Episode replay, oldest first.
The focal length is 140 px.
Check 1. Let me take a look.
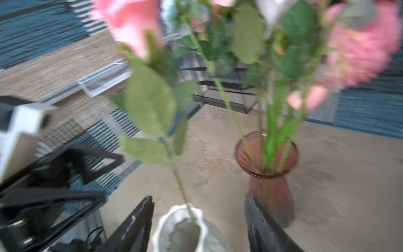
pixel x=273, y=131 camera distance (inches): 9.4
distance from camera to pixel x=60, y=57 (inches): 18.7
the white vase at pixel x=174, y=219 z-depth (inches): 7.8
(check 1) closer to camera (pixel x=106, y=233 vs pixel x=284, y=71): pixel x=284, y=71
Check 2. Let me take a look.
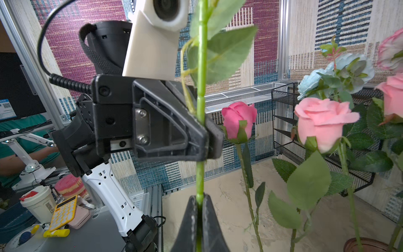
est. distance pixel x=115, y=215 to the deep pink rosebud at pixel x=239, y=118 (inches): 16.2
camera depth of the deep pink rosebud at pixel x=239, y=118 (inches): 8.1
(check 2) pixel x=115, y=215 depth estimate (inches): 15.0
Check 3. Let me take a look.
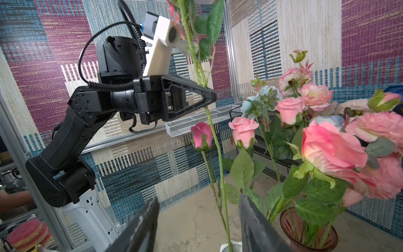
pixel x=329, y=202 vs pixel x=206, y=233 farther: pixel x=206, y=233
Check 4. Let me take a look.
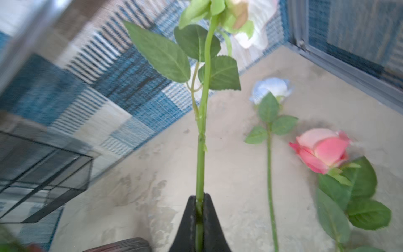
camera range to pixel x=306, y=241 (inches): 8.2
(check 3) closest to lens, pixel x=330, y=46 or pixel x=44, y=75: pixel x=330, y=46
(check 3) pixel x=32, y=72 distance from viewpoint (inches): 20.4
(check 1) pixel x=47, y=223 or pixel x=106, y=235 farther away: pixel x=106, y=235
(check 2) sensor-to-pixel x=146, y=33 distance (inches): 4.7
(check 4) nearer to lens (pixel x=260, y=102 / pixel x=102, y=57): pixel x=260, y=102
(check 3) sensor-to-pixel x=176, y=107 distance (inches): 8.7
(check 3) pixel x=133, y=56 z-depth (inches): 10.0
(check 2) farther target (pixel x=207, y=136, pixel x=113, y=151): pixel x=113, y=151
